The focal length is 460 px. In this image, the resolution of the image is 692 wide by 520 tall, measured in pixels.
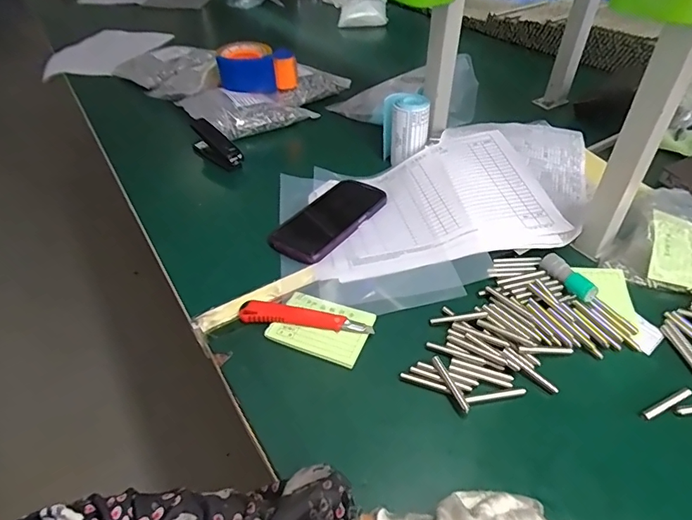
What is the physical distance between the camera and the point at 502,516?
0.311 metres

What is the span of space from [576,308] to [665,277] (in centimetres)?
12.0

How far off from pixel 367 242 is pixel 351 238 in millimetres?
22

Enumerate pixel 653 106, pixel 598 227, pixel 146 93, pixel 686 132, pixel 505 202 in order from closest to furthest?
1. pixel 653 106
2. pixel 598 227
3. pixel 505 202
4. pixel 686 132
5. pixel 146 93

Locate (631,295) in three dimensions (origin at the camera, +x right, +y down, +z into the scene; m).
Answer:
(0.319, 0.039, 0.506)

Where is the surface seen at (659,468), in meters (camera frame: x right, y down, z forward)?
(0.258, 0.171, 0.375)

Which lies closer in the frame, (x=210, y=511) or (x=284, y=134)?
(x=210, y=511)

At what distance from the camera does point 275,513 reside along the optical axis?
0.987ft

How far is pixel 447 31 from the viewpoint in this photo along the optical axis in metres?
0.612

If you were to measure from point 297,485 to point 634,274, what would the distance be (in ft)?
1.457

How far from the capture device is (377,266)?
1.778 ft

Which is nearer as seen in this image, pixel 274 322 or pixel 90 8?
pixel 274 322

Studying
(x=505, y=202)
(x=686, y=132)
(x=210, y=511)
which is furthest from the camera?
(x=686, y=132)

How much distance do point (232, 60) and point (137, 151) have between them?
1.333ft

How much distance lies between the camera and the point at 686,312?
0.485 m

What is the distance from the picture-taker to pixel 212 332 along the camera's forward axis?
48.2 centimetres

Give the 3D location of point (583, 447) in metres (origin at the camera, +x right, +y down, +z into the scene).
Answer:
(0.201, 0.158, 0.389)

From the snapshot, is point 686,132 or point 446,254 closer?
point 446,254

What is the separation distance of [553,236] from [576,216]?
0.057m

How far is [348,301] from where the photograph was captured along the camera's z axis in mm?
506

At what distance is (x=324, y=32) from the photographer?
1.656m

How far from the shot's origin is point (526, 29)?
1110mm

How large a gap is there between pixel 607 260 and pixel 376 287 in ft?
0.923
